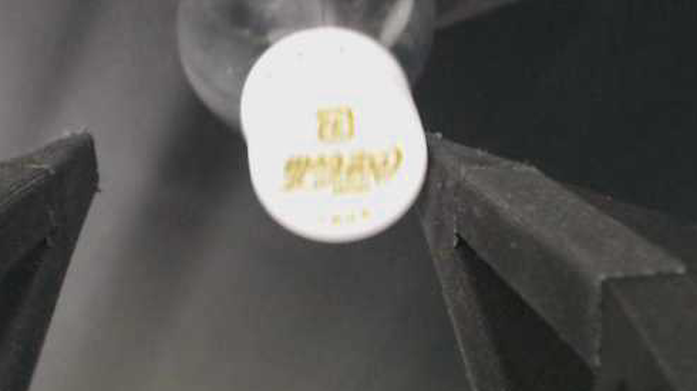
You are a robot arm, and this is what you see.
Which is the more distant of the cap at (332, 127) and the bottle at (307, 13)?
The bottle
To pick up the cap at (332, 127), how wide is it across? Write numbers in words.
Three centimetres
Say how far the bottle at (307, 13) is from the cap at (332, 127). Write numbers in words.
Five centimetres
